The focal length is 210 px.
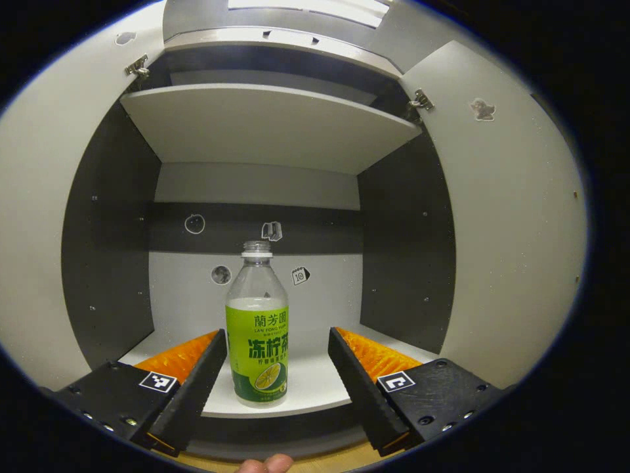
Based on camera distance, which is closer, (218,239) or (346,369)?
(346,369)

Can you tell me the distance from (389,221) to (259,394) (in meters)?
0.380

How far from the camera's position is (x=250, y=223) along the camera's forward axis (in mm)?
390

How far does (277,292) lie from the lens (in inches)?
6.81

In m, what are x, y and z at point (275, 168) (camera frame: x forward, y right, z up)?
(0.419, -0.080, 0.165)

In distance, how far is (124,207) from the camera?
0.207 meters

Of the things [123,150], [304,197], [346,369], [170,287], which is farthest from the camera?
[304,197]

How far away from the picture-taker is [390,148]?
1.186 ft

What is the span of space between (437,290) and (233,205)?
39.8 centimetres

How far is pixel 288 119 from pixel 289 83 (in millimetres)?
156

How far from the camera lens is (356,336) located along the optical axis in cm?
13.4

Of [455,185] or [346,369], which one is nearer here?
[346,369]

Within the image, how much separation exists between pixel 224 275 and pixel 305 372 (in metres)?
0.247

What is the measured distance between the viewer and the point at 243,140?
32.2cm

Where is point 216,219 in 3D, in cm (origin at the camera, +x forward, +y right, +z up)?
(36.8, -18.6, 3.7)

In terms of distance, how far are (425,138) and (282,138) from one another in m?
0.251

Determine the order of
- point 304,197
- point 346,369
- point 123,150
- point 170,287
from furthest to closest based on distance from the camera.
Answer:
1. point 304,197
2. point 170,287
3. point 123,150
4. point 346,369

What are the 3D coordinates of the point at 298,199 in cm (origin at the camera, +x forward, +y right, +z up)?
(43.2, -3.4, 8.8)

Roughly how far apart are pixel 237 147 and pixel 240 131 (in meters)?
0.053

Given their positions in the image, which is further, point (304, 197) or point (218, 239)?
point (304, 197)

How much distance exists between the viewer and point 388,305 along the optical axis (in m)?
0.380

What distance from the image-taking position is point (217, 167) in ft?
1.237

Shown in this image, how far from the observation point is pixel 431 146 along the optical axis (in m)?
0.275
